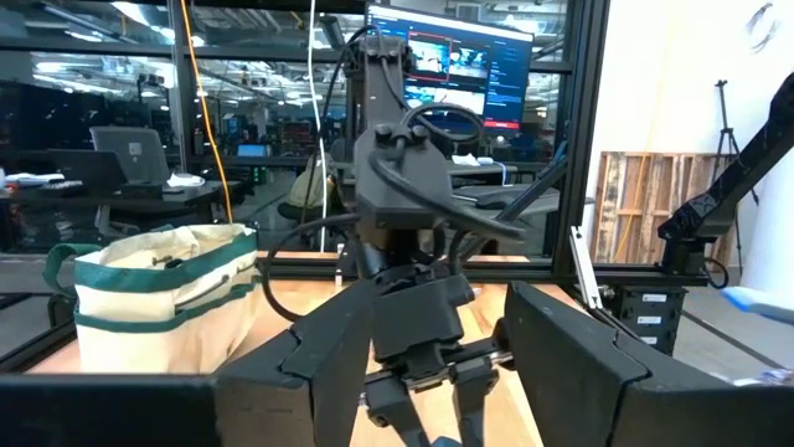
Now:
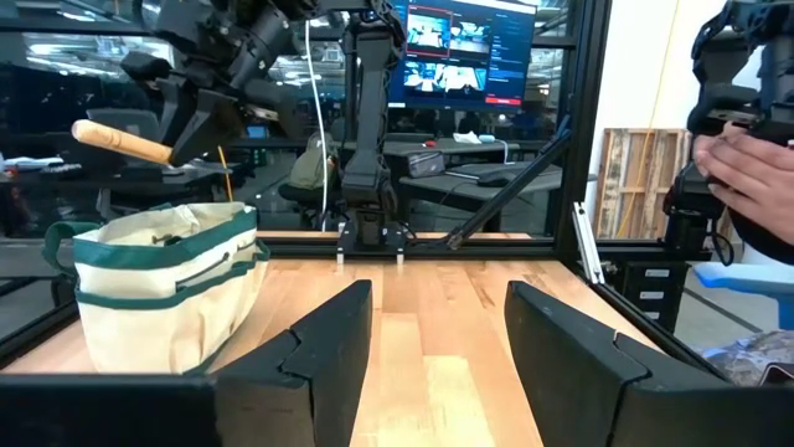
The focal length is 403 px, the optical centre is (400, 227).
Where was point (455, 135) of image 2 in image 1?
[454, 158]
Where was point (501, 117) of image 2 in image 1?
[500, 138]
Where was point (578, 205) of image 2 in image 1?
[576, 229]
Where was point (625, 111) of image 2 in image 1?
[622, 135]
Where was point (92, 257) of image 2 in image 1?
[93, 280]
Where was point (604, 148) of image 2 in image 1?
[601, 171]
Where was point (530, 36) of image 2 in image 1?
[527, 62]
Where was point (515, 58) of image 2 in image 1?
[513, 84]
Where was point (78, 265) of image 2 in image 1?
[79, 287]
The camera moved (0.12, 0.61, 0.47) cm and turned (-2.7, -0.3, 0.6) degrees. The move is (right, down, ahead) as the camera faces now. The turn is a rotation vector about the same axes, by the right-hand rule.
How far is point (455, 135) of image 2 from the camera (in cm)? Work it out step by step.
Match in image 1: (454, 158)
Lens distortion: small
Without the rotation = (454, 158) rotated by (2.7, 0.3, -0.6) degrees = (456, 138)
Disparity in y = 138 - 135 = 3 px, too small to triangulate
Estimated depth: about 153.4 cm
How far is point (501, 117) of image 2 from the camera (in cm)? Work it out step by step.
Match in image 1: (500, 138)
Lens distortion: small
Without the rotation = (500, 138) rotated by (2.7, 0.3, -0.6) degrees = (502, 117)
Disparity in x = 502 - 501 = 1 px, too small to triangulate
Estimated depth: about 149.8 cm
